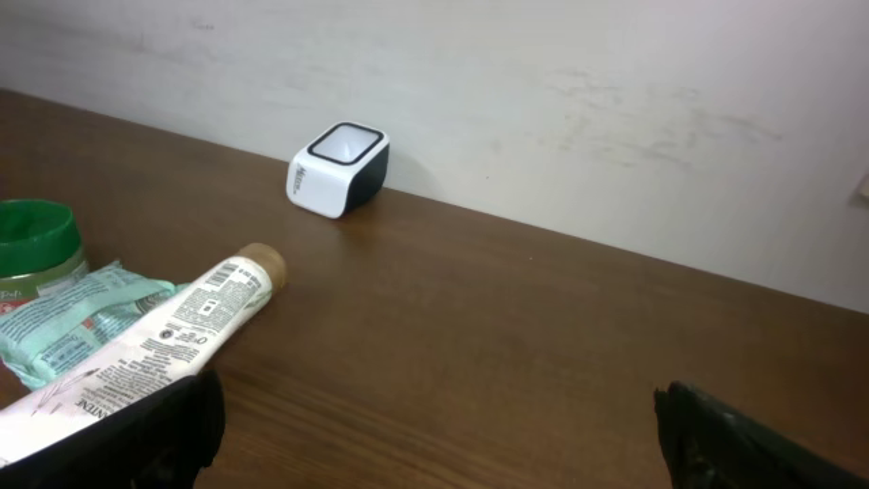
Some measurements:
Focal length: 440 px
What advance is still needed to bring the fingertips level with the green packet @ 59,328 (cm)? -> 15.0 centimetres
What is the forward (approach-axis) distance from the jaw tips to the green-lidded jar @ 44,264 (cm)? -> 17.4 centimetres
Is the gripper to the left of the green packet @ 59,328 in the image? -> no
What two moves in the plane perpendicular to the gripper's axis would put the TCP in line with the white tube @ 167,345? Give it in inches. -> left by 6.7 inches; down by 4.2 inches
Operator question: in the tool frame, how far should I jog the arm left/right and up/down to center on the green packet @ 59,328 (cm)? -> left by 23.0 centimetres; down by 8.8 centimetres
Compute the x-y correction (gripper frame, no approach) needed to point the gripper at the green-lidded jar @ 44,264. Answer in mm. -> left by 248 millimetres; down by 57 millimetres
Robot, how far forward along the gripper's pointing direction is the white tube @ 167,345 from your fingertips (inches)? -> 6.1 inches
